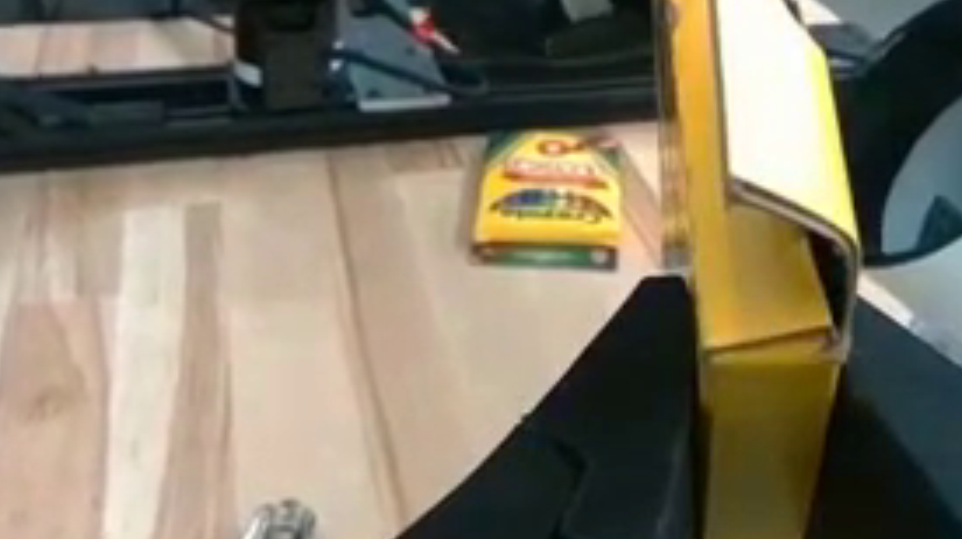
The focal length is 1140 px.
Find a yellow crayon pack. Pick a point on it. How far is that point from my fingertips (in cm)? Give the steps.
Where the fingertips would meet: at (765, 337), depth ≈ 10.9 cm
Yellow crayon pack: at (554, 201), depth ≈ 58.9 cm
Forward = object depth - fingertip depth = 58.9 - 10.9 = 48.0 cm
Right of the fingertips ≈ -6.2 cm
Down from the fingertips ≈ 1.1 cm
Distance = √(forward² + right² + down²) = √(48.0² + (-6.2)² + 1.1²) = 48.4 cm
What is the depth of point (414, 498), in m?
0.42
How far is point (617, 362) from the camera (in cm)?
8.5
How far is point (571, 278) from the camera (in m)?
0.55
